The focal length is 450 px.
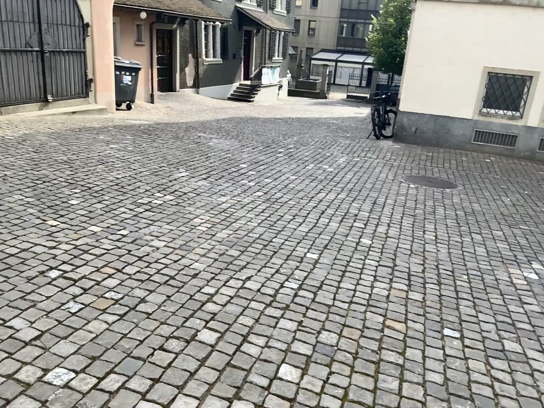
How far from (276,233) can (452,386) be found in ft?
6.75

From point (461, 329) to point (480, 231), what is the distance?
2290 mm

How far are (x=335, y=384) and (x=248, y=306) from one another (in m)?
0.76

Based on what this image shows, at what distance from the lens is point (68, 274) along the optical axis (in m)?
2.81

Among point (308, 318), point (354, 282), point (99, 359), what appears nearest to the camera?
point (99, 359)

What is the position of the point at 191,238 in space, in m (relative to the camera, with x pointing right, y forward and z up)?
(-0.62, 3.67, -0.27)

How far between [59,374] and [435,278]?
8.64ft

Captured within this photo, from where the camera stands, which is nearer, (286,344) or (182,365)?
(182,365)

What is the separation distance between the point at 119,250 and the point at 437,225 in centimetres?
323

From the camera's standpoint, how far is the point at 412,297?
3.08 metres

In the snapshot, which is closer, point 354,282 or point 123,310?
point 123,310

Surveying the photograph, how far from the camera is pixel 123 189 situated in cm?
477

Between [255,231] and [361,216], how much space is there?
1337 millimetres

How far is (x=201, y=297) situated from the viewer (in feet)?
8.99

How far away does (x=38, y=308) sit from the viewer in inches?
95.4

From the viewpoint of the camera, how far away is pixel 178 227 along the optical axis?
12.7ft

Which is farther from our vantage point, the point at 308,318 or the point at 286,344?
the point at 308,318

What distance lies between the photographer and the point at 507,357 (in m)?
2.53

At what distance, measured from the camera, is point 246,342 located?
235 centimetres

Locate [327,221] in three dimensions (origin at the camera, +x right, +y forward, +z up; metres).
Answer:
(0.59, 4.50, -0.17)

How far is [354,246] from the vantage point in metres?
3.90

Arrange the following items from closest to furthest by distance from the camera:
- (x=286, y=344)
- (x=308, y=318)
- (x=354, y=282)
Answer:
(x=286, y=344) < (x=308, y=318) < (x=354, y=282)

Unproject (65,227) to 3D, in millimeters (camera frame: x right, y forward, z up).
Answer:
(-1575, 3553, -181)
